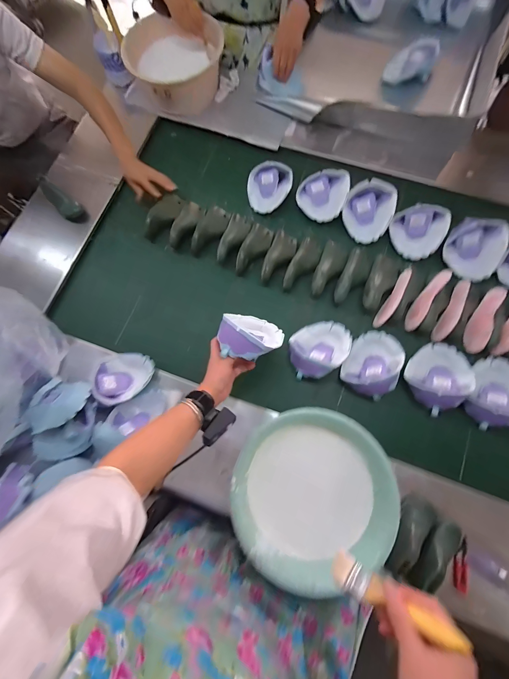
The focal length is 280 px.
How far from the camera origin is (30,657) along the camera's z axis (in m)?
0.15

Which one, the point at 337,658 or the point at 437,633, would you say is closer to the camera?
the point at 437,633

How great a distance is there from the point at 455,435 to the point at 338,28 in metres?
1.40

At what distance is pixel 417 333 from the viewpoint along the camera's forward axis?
0.73 meters

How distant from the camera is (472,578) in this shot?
1.986 feet

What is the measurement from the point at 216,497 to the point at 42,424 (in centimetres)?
40.8

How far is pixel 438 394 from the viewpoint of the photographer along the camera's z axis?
654 mm

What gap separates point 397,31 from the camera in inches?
39.42

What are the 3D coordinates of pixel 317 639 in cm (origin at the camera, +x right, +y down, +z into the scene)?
(10.9, 52.3, 49.7)

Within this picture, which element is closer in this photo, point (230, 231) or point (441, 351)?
point (441, 351)

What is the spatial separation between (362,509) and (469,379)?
0.39 meters

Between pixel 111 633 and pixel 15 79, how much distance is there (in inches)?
50.28

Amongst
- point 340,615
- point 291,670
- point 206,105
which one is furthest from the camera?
point 206,105

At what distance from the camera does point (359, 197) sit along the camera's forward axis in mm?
795

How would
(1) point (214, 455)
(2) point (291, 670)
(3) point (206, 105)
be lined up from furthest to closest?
(3) point (206, 105)
(1) point (214, 455)
(2) point (291, 670)

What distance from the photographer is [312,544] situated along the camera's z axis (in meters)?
0.64

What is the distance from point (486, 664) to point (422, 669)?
1523mm

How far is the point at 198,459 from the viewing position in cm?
67.4

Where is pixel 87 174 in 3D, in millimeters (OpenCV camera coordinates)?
(-532, -527, 909)

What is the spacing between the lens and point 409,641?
11.42 inches

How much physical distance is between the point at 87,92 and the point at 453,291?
1.17 meters

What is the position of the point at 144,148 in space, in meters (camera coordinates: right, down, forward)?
(-0.363, -0.625, 0.935)
